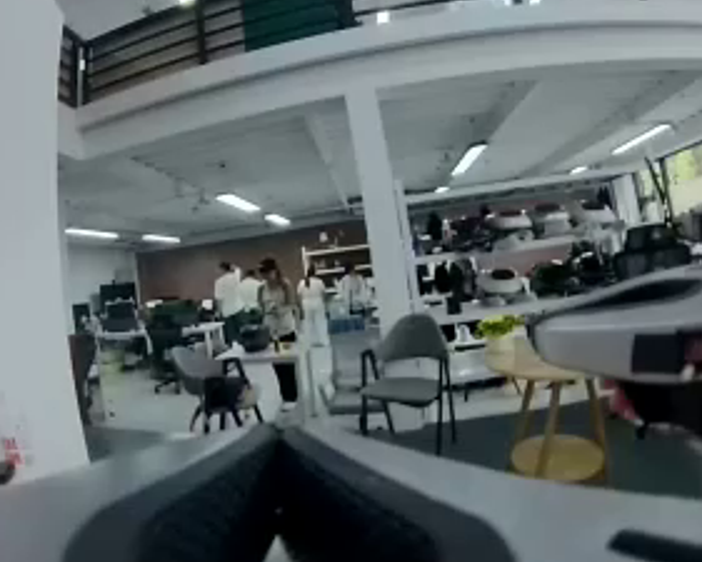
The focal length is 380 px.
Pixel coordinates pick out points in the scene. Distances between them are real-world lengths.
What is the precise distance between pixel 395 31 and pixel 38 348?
2.819 m

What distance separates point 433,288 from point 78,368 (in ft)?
11.846

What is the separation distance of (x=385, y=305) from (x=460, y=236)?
2.513 feet

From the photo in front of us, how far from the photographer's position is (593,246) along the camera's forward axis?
3.046m

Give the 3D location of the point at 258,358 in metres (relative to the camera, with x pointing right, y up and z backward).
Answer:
(-0.829, -0.723, -3.360)

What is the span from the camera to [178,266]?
599.8 cm

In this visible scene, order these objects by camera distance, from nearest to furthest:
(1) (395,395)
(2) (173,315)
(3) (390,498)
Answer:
(3) (390,498), (1) (395,395), (2) (173,315)

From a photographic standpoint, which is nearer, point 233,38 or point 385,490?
point 385,490

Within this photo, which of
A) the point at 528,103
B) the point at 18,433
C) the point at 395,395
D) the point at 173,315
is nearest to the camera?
the point at 18,433

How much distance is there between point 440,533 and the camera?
6.2 centimetres

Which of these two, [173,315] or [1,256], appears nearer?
[1,256]

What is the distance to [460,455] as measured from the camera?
212.0 cm

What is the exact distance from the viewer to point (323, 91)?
98.23 inches

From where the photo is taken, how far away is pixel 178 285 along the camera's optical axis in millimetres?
5917

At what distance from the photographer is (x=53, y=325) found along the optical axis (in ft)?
2.509

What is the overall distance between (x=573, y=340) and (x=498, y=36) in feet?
10.383

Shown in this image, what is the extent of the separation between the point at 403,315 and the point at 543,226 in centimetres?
124.8

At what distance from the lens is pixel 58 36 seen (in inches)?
30.52

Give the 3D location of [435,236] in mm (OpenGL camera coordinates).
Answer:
(644, 332, -2843)

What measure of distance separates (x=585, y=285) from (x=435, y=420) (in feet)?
5.585

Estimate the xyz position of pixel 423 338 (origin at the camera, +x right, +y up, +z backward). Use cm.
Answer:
(45.3, -35.9, -237.9)

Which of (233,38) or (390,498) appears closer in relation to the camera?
(390,498)

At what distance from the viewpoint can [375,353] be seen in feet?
8.020
